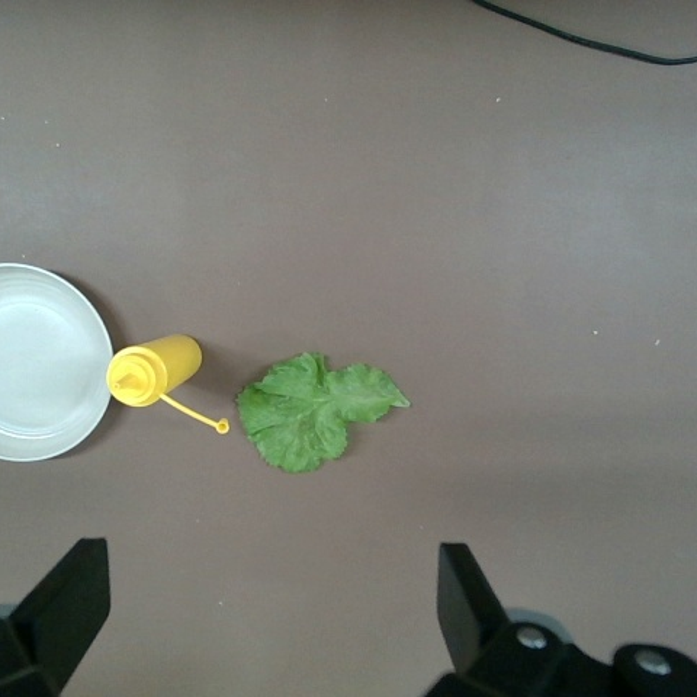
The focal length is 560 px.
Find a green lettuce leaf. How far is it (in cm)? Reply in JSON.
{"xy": [298, 413], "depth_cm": 56.4}
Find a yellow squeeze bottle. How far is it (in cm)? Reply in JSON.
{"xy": [145, 371], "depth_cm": 42.1}
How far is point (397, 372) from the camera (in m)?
0.570
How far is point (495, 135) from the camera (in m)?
0.540
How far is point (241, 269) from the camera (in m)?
0.561
